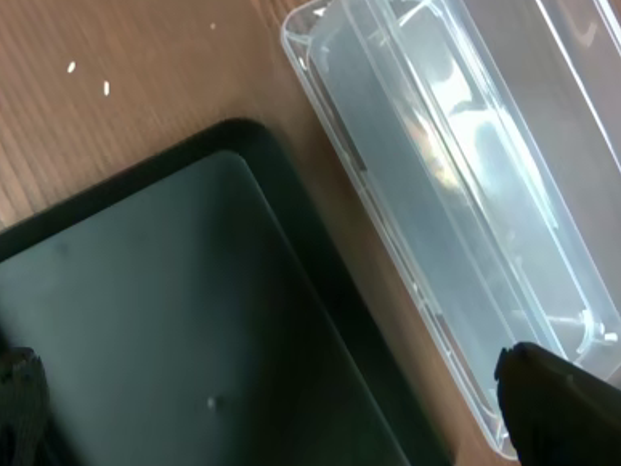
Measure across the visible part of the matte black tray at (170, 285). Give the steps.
Physical size ≈ 18.9 cm
Opposite edges: (43, 451), (352, 284)
Apparent size = √((352 − 43)² + (451 − 284)²) = 351 px
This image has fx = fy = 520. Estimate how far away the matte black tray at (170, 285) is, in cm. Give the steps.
Depth = focal length × physical size / apparent size = 520 × 18.9 / 351 = 28.0 cm
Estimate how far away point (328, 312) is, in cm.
31.9
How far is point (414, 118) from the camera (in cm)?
25.4
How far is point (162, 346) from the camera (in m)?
0.29
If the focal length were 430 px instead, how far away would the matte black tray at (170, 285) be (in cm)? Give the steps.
Depth = focal length × physical size / apparent size = 430 × 18.9 / 351 = 23.2 cm
